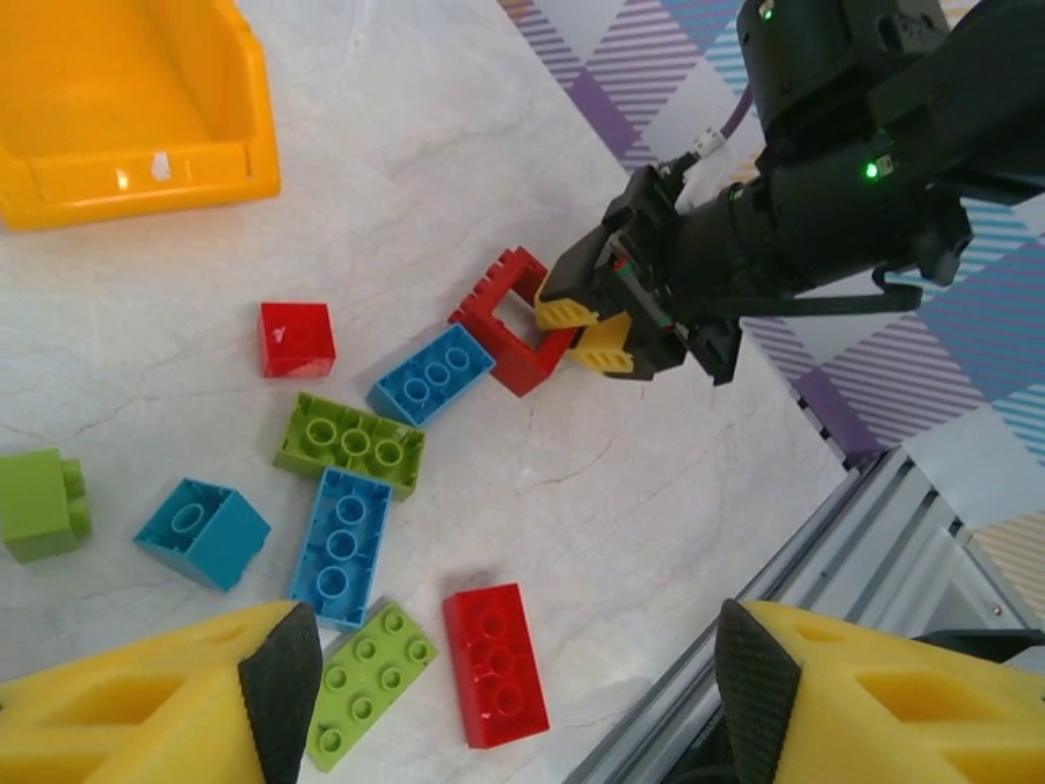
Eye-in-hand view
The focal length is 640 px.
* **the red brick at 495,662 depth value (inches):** 11.1
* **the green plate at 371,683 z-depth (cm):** 26.4
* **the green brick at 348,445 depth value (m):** 0.303
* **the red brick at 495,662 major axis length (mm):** 64
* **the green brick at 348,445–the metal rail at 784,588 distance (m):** 0.287
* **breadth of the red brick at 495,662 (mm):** 36
